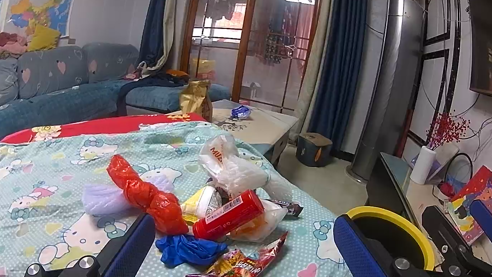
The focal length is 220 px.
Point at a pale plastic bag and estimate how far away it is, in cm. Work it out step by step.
Position in the image: (259, 228)
Edges: (243, 240), (277, 204)
Size in the image = sqrt((277 - 243)^2 + (240 - 204)^2) = 50 px
True size ≈ 6.8 cm
Depth = focal length * true size / size in the image = 220 * 6.8 / 50 = 29.9 cm
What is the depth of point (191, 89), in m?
1.130
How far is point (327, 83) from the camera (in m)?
1.995
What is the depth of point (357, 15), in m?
1.620
